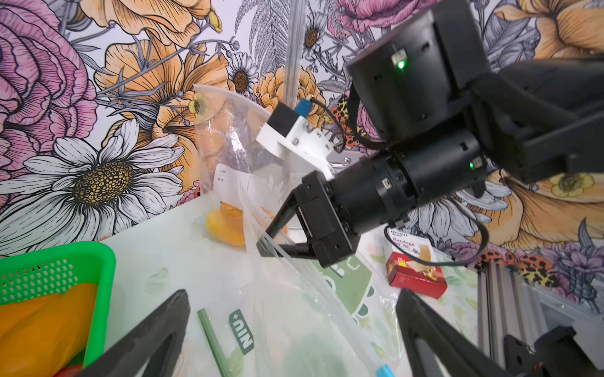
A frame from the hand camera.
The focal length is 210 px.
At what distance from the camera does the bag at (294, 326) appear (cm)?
Its depth is about 38.3 centimeters.

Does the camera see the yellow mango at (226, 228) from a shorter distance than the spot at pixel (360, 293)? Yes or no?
No.

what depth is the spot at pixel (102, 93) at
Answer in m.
Somewhere near 0.384 meters.

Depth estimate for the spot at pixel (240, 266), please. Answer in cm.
I'd say 46.9 centimeters.

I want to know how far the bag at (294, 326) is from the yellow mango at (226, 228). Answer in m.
0.240 meters

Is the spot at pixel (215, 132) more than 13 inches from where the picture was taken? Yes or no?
Yes.

